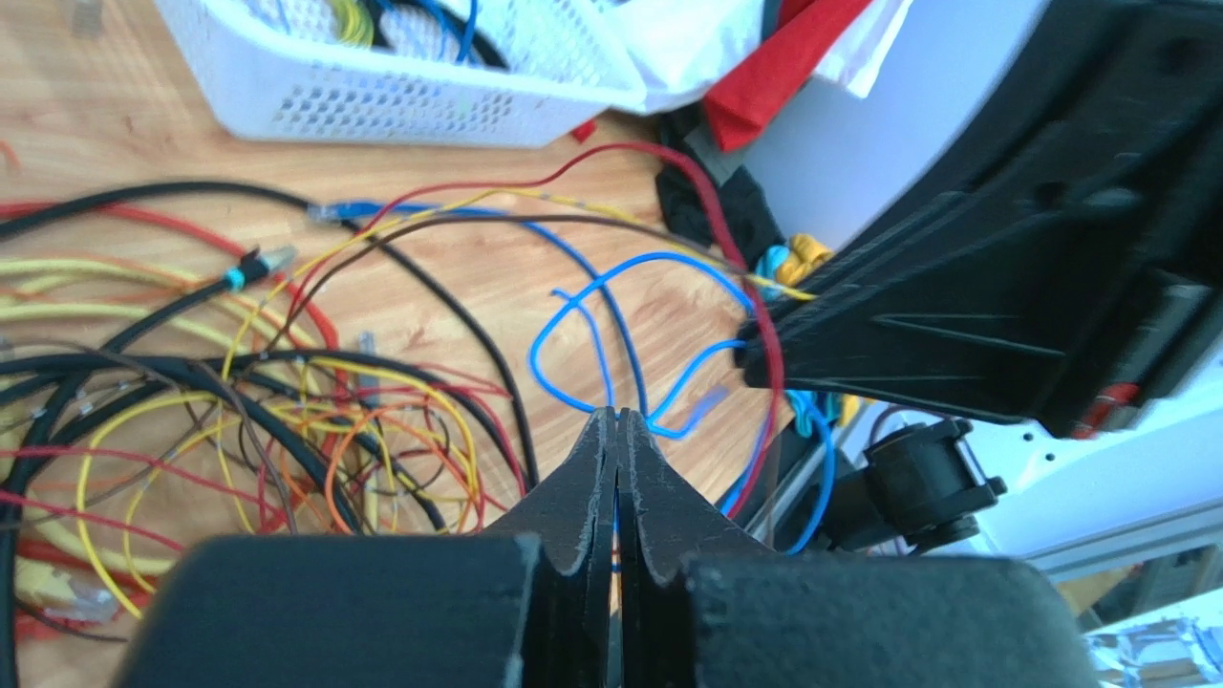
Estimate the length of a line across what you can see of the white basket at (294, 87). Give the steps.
Physical size ~ 32.3 cm
Opposite edges: (193, 73), (635, 73)
Size in the image = 635 - 193 = 442 px
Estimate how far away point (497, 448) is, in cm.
36.9
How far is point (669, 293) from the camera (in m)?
0.590
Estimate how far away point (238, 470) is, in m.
0.277
